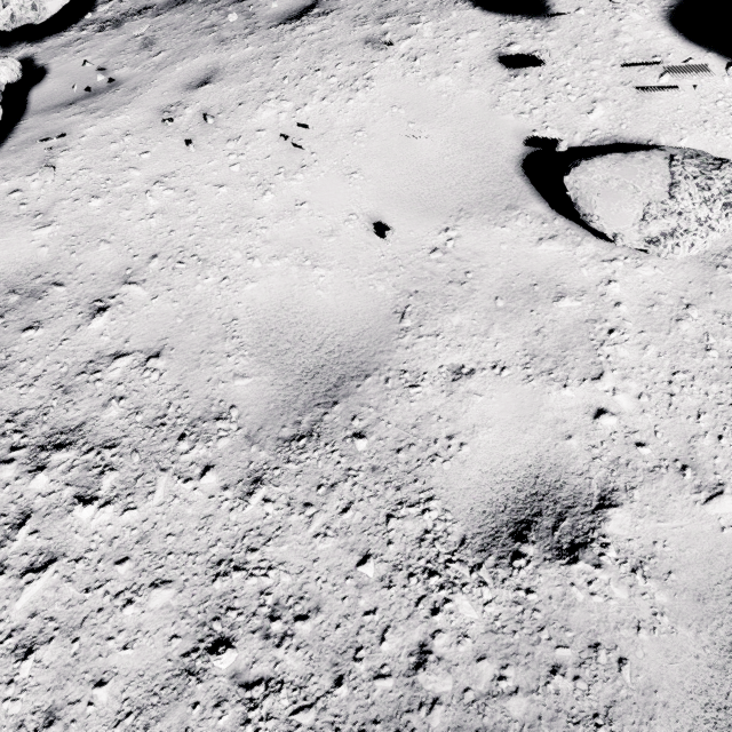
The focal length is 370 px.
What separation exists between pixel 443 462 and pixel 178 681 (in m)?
1.34

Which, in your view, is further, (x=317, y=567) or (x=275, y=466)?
(x=275, y=466)

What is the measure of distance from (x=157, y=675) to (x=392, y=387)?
1.50 meters

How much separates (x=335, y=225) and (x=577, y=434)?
1.87 meters

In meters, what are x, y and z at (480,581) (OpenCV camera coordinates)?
(0.47, 0.88, 1.50)

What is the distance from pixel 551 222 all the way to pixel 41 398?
10.3ft

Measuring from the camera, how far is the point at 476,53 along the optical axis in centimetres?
291

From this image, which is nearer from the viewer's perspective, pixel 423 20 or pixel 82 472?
pixel 82 472

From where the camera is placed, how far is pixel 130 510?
5.44 ft

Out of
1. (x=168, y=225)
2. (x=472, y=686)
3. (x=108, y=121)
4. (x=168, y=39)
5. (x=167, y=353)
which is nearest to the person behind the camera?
(x=472, y=686)

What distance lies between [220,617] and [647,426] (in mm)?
2093

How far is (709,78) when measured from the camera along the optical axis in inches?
102

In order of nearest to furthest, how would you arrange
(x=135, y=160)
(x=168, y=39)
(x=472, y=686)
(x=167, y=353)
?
(x=472, y=686), (x=167, y=353), (x=135, y=160), (x=168, y=39)

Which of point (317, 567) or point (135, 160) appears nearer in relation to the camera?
point (317, 567)

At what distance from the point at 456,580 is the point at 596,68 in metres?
3.60

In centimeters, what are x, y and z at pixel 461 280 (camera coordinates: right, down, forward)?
(57, -51, 219)

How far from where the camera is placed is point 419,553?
1549 millimetres

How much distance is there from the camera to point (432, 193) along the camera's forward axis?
8.26 ft

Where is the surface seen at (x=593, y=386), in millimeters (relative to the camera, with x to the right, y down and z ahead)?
(1157, 102, 1865)

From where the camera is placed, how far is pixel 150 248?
2383 mm

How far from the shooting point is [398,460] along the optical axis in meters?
1.73

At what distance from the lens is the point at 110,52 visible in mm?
4047

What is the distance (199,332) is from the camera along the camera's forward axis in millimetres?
2080
